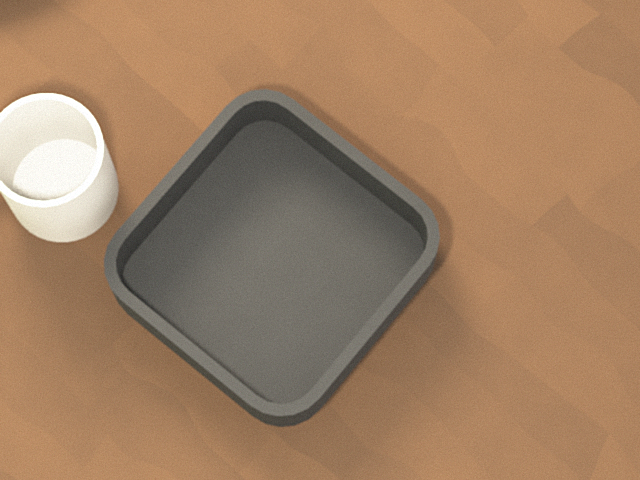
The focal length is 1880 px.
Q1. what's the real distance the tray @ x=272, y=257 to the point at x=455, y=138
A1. 13.8 cm.

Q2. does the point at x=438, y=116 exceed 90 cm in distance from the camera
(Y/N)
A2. Y.

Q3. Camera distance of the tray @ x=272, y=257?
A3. 115.3 cm.

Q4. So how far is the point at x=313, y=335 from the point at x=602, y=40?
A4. 26.5 cm.

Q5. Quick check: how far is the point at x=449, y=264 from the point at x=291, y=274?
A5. 9.8 cm.

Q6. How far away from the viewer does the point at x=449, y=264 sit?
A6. 115.5 cm.

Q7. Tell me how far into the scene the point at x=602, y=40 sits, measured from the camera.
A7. 119.1 cm.

